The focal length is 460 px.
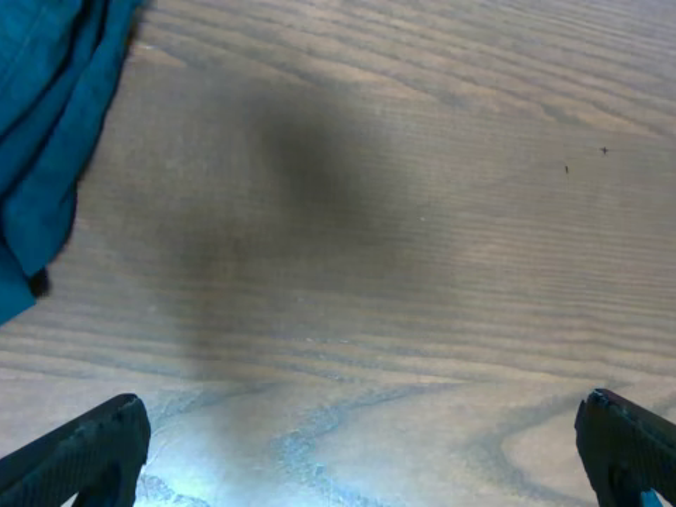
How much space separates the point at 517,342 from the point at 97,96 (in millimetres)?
278

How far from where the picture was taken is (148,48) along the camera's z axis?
27.7cm

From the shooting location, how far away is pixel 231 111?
0.277 meters

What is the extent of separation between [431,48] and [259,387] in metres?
0.248

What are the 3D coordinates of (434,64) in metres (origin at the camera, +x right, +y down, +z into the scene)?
(0.067, -0.131, 0.311)

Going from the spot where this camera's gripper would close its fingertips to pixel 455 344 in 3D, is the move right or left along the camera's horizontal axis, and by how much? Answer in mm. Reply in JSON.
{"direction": "right", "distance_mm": 66}

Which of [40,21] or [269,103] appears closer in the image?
[40,21]

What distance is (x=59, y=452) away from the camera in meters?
0.072

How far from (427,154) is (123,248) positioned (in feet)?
0.616

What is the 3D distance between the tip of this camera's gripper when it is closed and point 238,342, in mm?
163

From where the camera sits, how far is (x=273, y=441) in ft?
0.784

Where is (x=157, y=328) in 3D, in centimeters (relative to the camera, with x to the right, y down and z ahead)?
(-9.3, 3.9, 24.2)

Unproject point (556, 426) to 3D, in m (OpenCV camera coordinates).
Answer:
(0.132, 0.104, 0.267)

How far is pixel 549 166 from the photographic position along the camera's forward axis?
309 mm

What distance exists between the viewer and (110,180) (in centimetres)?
25.5

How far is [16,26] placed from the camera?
0.726 ft

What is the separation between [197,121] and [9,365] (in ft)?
0.518

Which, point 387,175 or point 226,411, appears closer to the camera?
point 226,411

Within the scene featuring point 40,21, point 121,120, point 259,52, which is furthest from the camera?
point 259,52

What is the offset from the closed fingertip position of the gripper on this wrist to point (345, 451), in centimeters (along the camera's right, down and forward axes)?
(0.0, 7.2, 14.9)

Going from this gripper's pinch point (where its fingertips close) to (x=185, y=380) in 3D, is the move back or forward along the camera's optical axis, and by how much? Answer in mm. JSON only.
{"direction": "forward", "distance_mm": 143}

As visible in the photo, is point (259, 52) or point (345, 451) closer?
point (345, 451)

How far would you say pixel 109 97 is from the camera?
0.856 ft

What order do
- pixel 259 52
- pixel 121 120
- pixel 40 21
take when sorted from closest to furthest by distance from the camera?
1. pixel 40 21
2. pixel 121 120
3. pixel 259 52

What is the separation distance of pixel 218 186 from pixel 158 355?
9.7cm

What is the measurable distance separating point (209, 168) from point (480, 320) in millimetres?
184

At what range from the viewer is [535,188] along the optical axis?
0.303 meters
